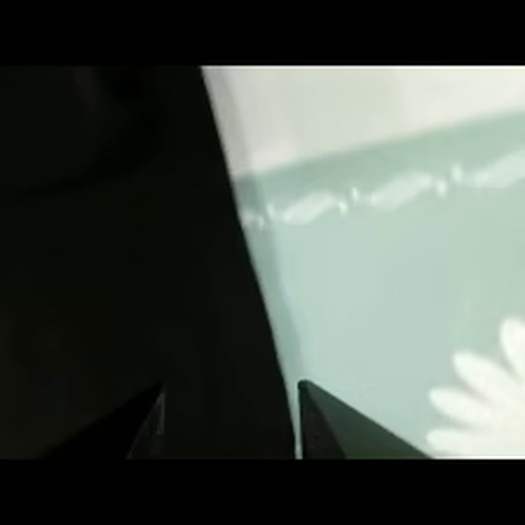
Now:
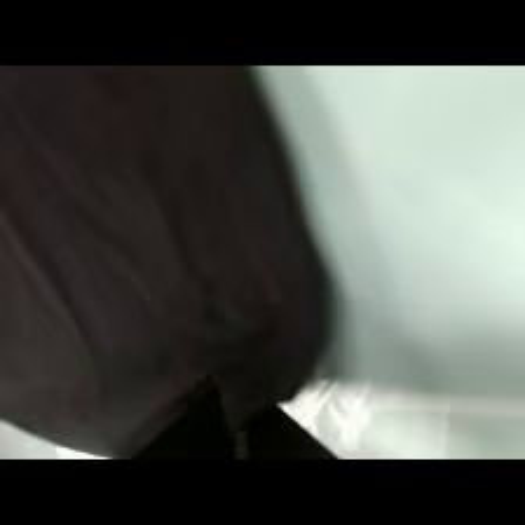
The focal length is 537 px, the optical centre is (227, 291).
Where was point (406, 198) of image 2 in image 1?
[321, 334]
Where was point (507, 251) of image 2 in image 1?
[366, 363]
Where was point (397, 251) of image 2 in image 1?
[315, 359]
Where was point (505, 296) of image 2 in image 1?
[366, 384]
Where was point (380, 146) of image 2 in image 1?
[309, 308]
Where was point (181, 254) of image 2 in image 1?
[185, 351]
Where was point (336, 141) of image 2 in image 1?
[287, 303]
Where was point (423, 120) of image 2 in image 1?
[330, 301]
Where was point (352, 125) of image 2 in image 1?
[296, 296]
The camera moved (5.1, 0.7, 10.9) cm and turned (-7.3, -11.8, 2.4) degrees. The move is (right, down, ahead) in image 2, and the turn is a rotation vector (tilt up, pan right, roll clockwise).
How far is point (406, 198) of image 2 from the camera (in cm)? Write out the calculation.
In image 1: (321, 334)
Lens distortion: small
Corrected for the turn = (321, 334) rotated by (7.3, 11.8, -2.4) degrees = (441, 259)
Disparity in y = 259 - 198 = 61 px
Pixels from centre = 259 - 291 = -32 px
Depth = (focal length * move down - pixels from centre * move ahead) / disparity = (537 * 0.7 - (-32) * 10.9) / 61 = (375.9 - (-348.8)) / 61 = 724.7 / 61 = 11.9 cm
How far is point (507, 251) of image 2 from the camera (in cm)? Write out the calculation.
In image 1: (366, 363)
Lens distortion: small
Corrected for the turn = (366, 363) rotated by (7.3, 11.8, -2.4) degrees = (493, 288)
Disparity in y = 288 - 251 = 37 px
Pixels from centre = 288 - 291 = -3 px
Depth = (focal length * move down - pixels from centre * move ahead) / disparity = (537 * 0.7 - (-3) * 10.9) / 37 = (375.9 - (-32.7)) / 37 = 408.6 / 37 = 11.0 cm
